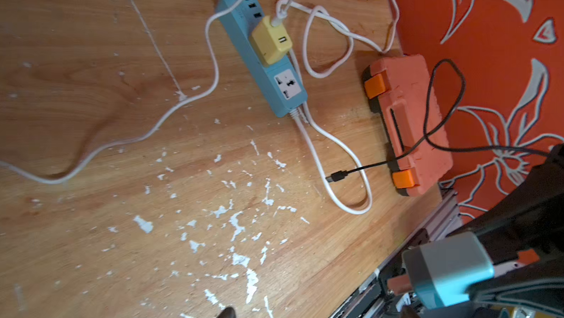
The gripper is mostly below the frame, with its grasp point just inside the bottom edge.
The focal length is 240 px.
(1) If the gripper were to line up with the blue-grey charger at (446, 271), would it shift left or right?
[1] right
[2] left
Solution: 1
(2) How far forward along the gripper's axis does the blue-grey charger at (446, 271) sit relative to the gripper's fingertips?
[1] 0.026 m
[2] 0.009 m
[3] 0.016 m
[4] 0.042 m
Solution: 4
